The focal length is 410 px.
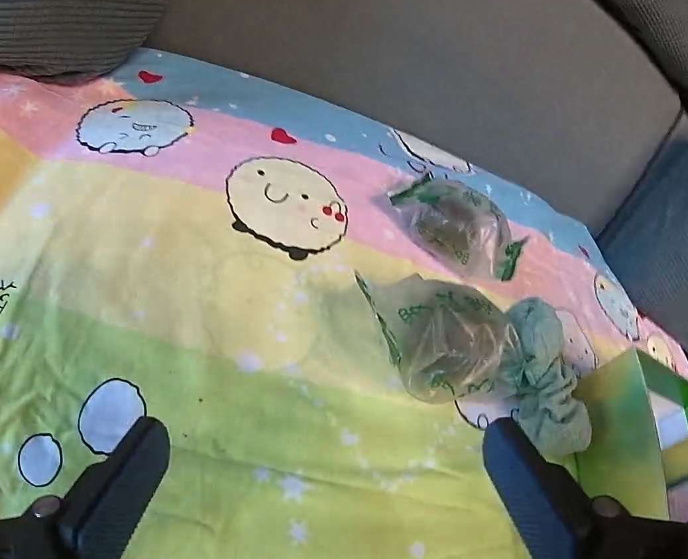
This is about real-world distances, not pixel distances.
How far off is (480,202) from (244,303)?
0.20 metres

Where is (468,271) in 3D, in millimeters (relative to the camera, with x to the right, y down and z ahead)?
(98, -7, 308)

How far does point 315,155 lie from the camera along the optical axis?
0.35 m

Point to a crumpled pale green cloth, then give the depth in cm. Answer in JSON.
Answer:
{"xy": [551, 384], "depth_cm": 21.6}

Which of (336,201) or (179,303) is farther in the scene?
(336,201)

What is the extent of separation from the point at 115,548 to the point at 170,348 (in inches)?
5.03

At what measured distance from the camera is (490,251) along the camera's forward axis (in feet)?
0.98

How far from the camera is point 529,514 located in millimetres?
76

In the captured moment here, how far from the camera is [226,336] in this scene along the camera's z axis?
20.4 centimetres

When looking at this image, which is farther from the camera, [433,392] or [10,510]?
[433,392]

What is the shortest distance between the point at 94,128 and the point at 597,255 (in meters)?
0.65

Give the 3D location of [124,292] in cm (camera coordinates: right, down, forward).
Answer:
(-11.7, 0.5, 19.3)

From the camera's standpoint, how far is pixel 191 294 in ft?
0.69

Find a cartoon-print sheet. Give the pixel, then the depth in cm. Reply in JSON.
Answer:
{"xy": [130, 288], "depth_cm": 19.7}

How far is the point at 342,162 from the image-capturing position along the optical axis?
36.3cm

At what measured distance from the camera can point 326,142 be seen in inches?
14.97

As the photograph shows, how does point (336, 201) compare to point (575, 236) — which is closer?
point (336, 201)

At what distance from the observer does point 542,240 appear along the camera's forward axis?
436mm

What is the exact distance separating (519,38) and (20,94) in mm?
537
